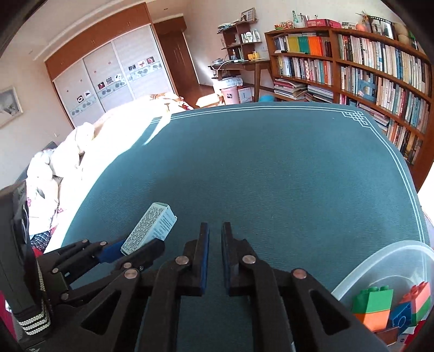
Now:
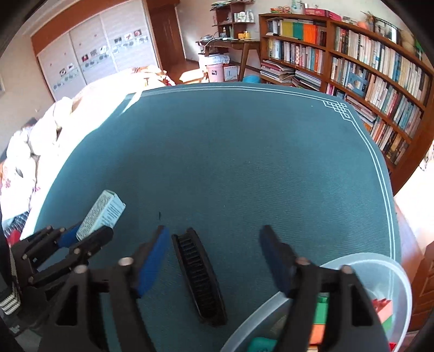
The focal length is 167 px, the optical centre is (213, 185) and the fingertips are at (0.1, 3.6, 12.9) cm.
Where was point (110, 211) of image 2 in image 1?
[162, 223]
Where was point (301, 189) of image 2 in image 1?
[334, 194]
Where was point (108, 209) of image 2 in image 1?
[161, 221]
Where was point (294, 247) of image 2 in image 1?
[337, 245]
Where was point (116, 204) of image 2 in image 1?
[169, 217]
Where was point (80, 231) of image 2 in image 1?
[126, 245]
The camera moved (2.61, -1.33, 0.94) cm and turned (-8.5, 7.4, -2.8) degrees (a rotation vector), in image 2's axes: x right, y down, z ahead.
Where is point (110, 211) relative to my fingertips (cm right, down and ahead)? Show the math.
In image 1: (162, 223)
Lens distortion: too large to triangulate
Depth: about 14.8 cm
Right of the camera: about -10.7 cm
Down from the camera: about 2.7 cm
Offset = (right, down, depth) - fingertips = (-10.7, 2.7, 14.8) - (0.1, 3.6, 12.9) = (-10.8, -0.9, 1.9) cm
Between the fingers? no
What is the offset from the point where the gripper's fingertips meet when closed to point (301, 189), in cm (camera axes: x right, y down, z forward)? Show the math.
In image 1: (334, 194)
Lens distortion: too large to triangulate
Depth: about 17.7 cm
Right of the camera: about 10.2 cm
Down from the camera: about 0.6 cm
Offset = (right, down, depth) - fingertips = (10.2, 0.6, 17.7) - (0.1, 3.6, 12.9) = (10.1, -3.0, 4.8) cm
Between the fingers? no
